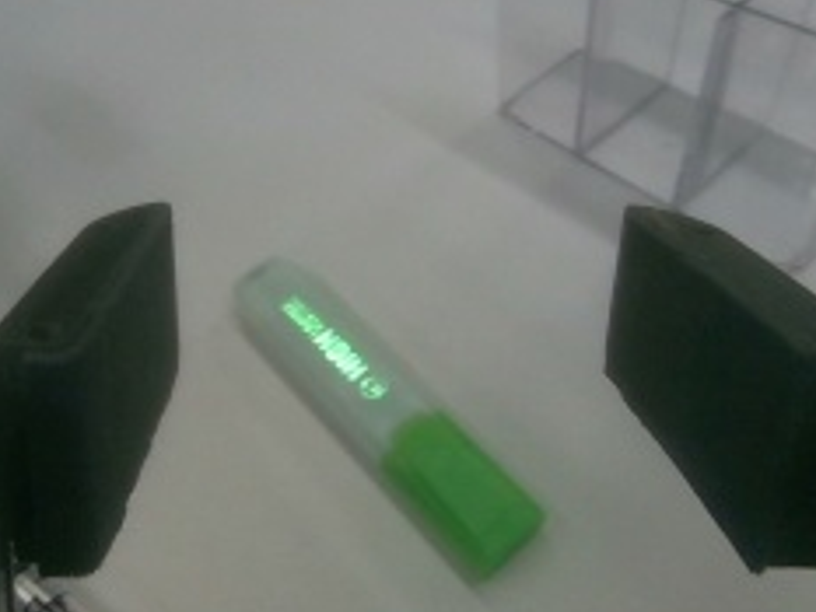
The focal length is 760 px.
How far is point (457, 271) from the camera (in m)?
0.264
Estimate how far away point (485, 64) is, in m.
0.339
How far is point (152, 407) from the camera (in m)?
0.088
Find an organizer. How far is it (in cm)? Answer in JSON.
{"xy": [677, 89], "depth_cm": 23.3}
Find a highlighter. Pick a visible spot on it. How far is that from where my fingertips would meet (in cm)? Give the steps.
Where the fingertips would meet: at (384, 247), depth ~ 11.2 cm
Highlighter: at (478, 512), depth ~ 19.4 cm
Ahead = object depth - fingertip depth = 19.4 - 11.2 = 8.2 cm
Right of the fingertips ~ 3.0 cm
Down from the fingertips ~ 7.3 cm
Distance = sqrt(ahead**2 + right**2 + down**2) = sqrt(8.2**2 + 3.0**2 + 7.3**2) = 11.4 cm
